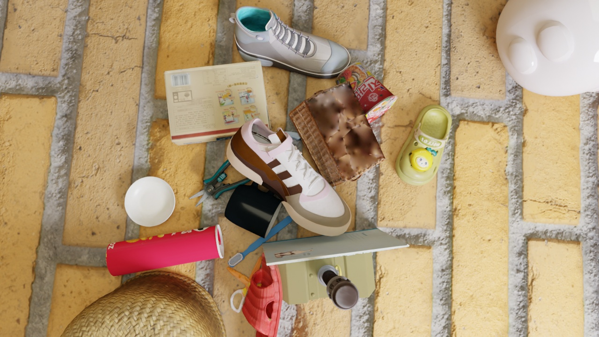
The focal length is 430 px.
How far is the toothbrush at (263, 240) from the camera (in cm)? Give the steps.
Opposite edges: (228, 265), (291, 218)
Physical size across the line of sight ≈ 16.7 cm
Size in pixels = sqrt((291 - 228)^2 + (265 - 218)^2) = 79 px
Depth = focal length * physical size / size in pixels = 430 * 16.7 / 79 = 90.9 cm
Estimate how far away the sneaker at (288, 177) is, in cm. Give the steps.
Opposite edges: (237, 130), (348, 228)
Physical size across the line of sight ≈ 28.7 cm
Size in pixels = sqrt((348 - 237)^2 + (228 - 130)^2) = 148 px
Depth = focal length * physical size / size in pixels = 430 * 28.7 / 148 = 83.4 cm
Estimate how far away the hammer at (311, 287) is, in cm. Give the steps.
Opposite edges: (282, 285), (374, 273)
Physical size across the line of sight ≈ 16.3 cm
Size in pixels = sqrt((374 - 282)^2 + (285 - 273)^2) = 93 px
Depth = focal length * physical size / size in pixels = 430 * 16.3 / 93 = 75.4 cm
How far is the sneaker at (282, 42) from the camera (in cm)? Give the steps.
Opposite edges: (230, 21), (350, 56)
Physical size across the line of sight ≈ 25.8 cm
Size in pixels = sqrt((350 - 230)^2 + (56 - 21)^2) = 125 px
Depth = focal length * physical size / size in pixels = 430 * 25.8 / 125 = 88.8 cm
